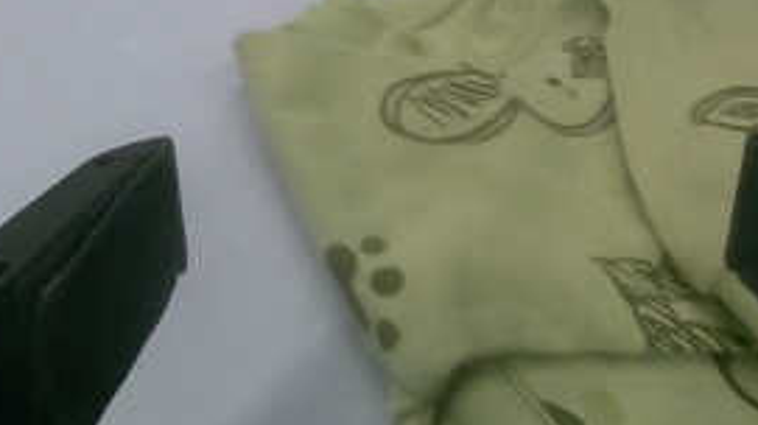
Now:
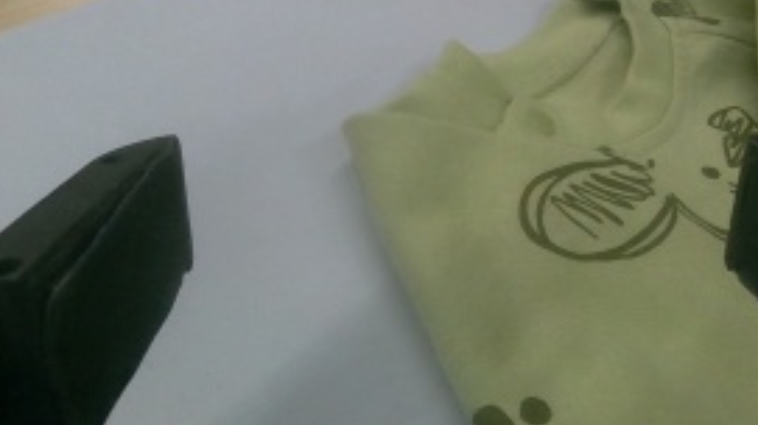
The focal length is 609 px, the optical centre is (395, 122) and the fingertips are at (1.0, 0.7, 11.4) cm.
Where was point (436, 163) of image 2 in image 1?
[312, 71]
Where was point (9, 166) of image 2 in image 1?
out of view
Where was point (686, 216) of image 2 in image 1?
[526, 112]
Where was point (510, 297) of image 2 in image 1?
[364, 169]
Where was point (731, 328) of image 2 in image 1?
[551, 191]
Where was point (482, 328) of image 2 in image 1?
[338, 190]
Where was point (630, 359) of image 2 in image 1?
[461, 211]
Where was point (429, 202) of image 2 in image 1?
[301, 99]
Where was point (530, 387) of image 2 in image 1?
[371, 229]
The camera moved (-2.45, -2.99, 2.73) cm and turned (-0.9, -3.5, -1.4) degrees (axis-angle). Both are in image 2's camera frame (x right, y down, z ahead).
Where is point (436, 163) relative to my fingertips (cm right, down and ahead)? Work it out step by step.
In image 1: (312, 71)
Lens distortion: small
Corrected for the turn = (312, 71) rotated by (0.9, 3.5, 1.4) degrees = (351, 60)
Disparity in y = 60 − 163 = -103 px
Pixels from centre = 60 − 122 = -62 px
Depth = (focal length × move down − pixels from centre × move ahead) ÷ disparity = (609 × (-2.99) − (-62) × 2.73) ÷ (-103) = (-1820.91 − (-169.26)) ÷ (-103) = -1651.65 ÷ (-103) = 16.0 cm
Right of the camera = (x − centre x) × depth ÷ focal length = (436 − 395) × 16.0 ÷ 609 = 1.1 cm
Down from the camera = (y − centre y) × depth ÷ focal length = (163 − 122) × 16.0 ÷ 609 = 1.1 cm
Offset = (right, down, depth) − fingertips = (1.1, 1.1, 16.0) − (1.0, 0.7, 11.4) = (0.1, 0.4, 4.6) cm
Between the fingers? no
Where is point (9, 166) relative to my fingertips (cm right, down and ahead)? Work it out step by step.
In image 1: out of view, so can't triangulate
Depth ≈ 17.7 cm
Right of the camera = (x − centre x) × depth ÷ focal length = (9 − 395) × 17.7 ÷ 609 = -11.2 cm
Down from the camera = (y − centre y) × depth ÷ focal length = (166 − 122) × 17.7 ÷ 609 = 1.3 cm
Offset = (right, down, depth) − fingertips = (-11.2, 1.3, 17.7) − (1.0, 0.7, 11.4) = (-12.2, 0.6, 6.3) cm
Between the fingers? no
